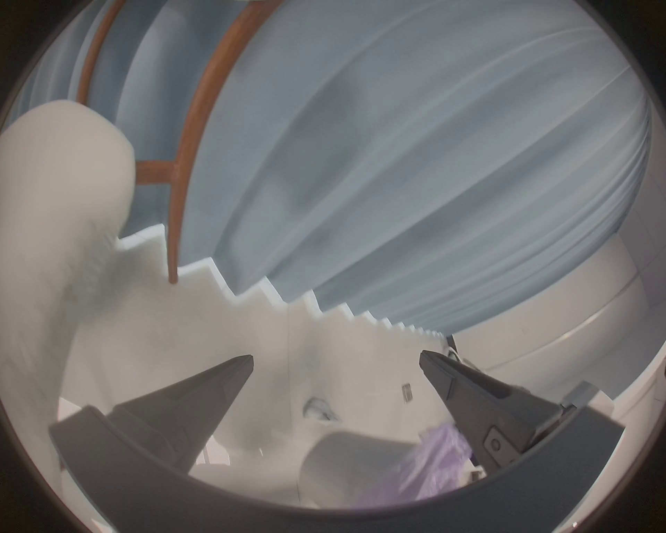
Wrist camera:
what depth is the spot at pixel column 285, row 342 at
That's 23.4 inches.
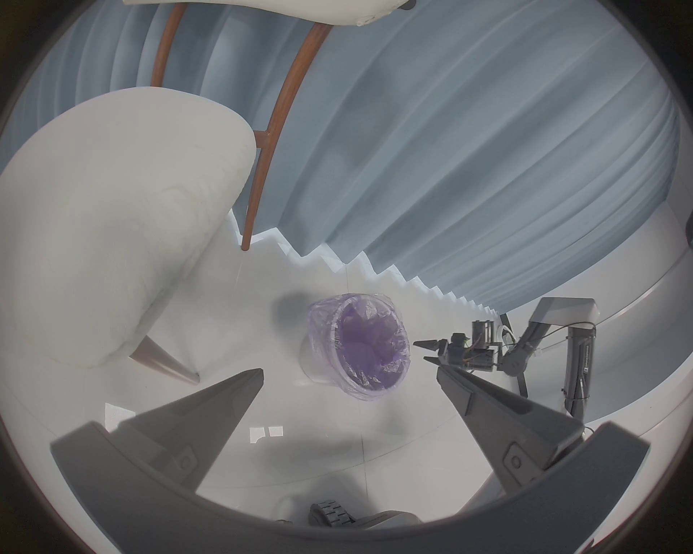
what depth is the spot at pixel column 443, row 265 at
That's 35.7 inches.
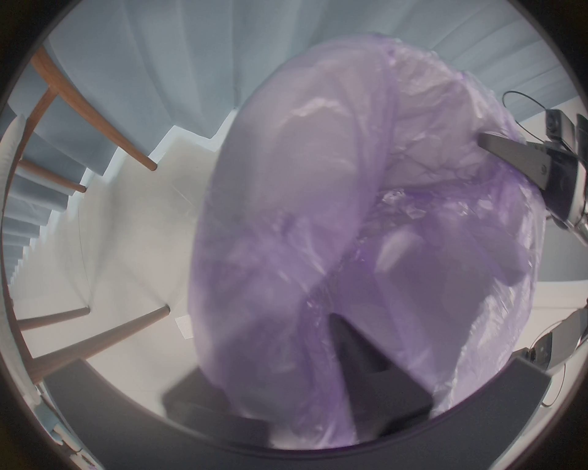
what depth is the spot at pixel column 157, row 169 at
That's 14.3 inches.
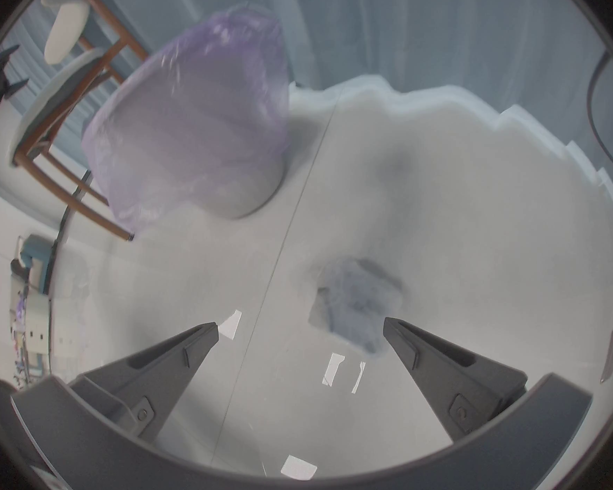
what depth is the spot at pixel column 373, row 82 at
That's 12.1 inches.
